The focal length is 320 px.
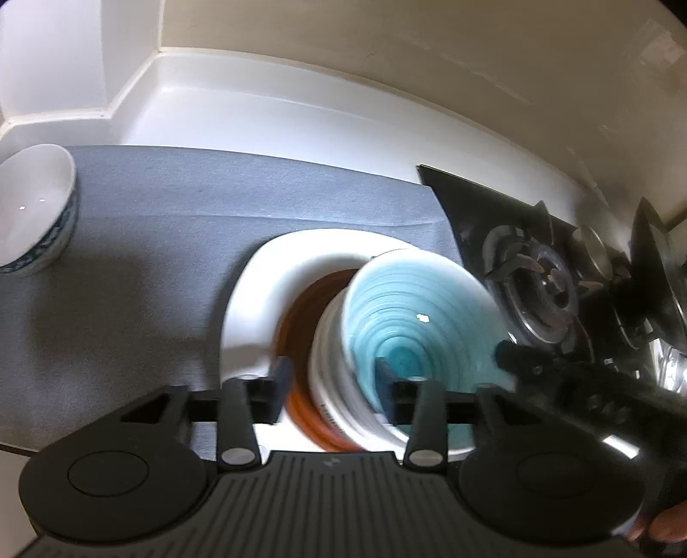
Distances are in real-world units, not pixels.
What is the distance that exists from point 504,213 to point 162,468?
0.493 metres

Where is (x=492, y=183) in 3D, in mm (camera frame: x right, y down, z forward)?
(255, -168, 455)

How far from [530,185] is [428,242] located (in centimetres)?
37.7

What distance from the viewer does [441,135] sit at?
43.6 cm

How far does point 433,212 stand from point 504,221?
0.154 m

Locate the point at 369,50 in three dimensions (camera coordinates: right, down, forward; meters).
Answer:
(0.043, -0.300, 0.322)

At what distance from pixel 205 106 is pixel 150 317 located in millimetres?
271

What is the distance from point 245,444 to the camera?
0.064 meters

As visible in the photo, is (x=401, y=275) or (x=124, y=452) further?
(x=401, y=275)

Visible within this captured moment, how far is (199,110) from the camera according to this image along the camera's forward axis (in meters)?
0.316

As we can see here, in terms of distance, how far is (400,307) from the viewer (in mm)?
189

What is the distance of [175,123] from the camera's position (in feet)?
0.971

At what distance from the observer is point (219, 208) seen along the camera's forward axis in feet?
0.854

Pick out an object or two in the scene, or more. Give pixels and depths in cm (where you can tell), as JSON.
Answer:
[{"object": "grey mat", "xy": [172, 223], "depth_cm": 23.9}, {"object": "turquoise ribbed bowl", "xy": [412, 318], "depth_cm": 19.3}, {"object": "small blue-and-white bowl", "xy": [34, 215]}, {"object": "black gas hob", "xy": [541, 279], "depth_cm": 33.2}, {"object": "brown plate", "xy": [301, 326], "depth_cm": 21.6}, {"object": "white flower-patterned plate", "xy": [253, 309], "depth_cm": 20.4}]

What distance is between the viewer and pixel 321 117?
37.7 centimetres

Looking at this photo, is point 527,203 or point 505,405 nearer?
point 505,405

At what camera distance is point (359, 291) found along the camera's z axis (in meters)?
0.165

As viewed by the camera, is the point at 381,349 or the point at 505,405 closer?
the point at 505,405
